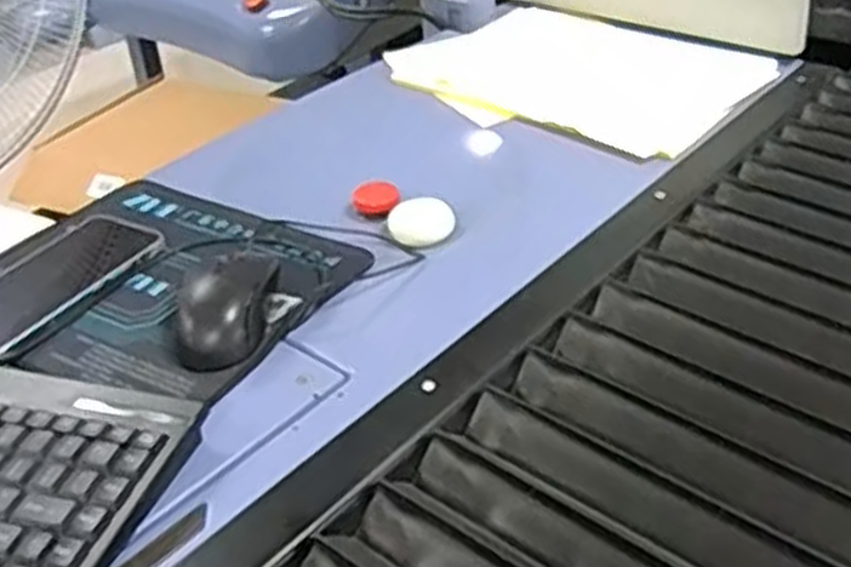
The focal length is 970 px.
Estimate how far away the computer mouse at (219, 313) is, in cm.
63.1
